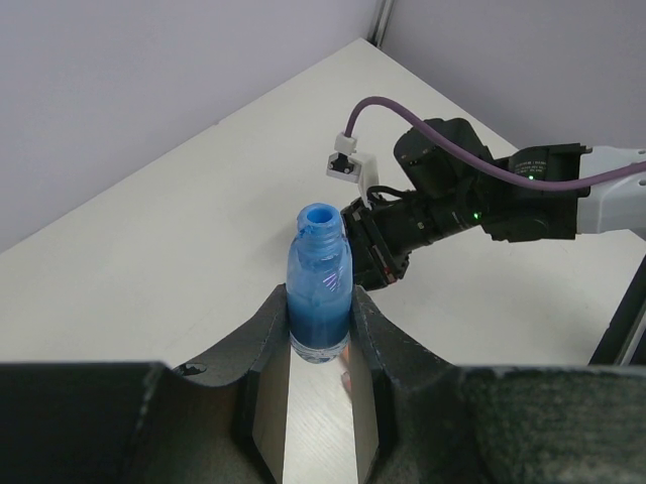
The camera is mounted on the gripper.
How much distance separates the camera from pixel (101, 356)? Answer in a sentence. The depth is 19.2 inches.
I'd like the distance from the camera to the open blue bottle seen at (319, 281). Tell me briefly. 4.3 inches or so.
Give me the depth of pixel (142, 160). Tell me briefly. Around 24.1 inches.
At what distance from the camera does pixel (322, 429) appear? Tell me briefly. 19.2 inches from the camera.
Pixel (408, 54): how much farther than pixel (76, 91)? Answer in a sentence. That's about 16.2 inches.
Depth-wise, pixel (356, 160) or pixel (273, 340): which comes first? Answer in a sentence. It's pixel (273, 340).
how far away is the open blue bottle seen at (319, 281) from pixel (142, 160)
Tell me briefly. Looks like 23.4 inches.
